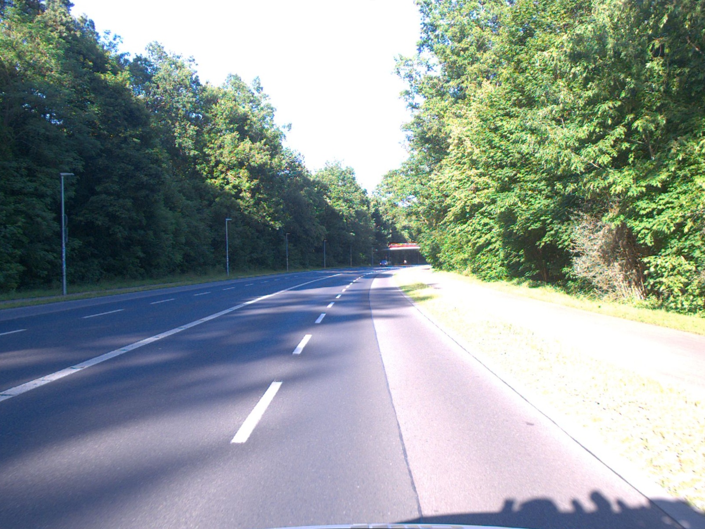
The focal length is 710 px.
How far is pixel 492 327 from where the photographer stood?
646 inches

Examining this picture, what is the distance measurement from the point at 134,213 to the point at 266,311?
24.5 m

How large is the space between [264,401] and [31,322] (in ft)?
39.8

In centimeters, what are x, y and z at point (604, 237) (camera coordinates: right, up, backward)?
(800, 80, -2237)

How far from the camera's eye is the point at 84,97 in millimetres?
40801

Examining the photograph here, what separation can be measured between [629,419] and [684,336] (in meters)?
8.31

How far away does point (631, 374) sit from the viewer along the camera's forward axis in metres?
9.62

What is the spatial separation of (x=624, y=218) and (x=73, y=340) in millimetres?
14736

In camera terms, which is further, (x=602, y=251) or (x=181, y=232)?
(x=181, y=232)

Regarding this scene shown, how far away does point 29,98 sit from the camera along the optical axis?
3293 centimetres

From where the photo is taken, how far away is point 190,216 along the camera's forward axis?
6371cm

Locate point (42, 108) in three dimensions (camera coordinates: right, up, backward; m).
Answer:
(-14.20, 6.80, -32.92)

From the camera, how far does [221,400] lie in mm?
8214

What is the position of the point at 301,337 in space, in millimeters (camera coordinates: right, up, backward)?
(-1082, -1473, -15014)

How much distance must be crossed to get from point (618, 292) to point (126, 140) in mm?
29412

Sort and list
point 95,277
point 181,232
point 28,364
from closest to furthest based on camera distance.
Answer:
point 28,364 → point 95,277 → point 181,232

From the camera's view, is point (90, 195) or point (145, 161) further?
point (90, 195)

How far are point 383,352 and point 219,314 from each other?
9772 millimetres

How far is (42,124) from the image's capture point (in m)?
34.9

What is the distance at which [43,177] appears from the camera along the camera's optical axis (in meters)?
38.0

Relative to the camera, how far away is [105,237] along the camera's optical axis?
4640cm

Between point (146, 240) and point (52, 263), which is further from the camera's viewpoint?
point (146, 240)

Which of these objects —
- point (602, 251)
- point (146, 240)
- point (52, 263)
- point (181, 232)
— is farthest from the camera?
point (181, 232)
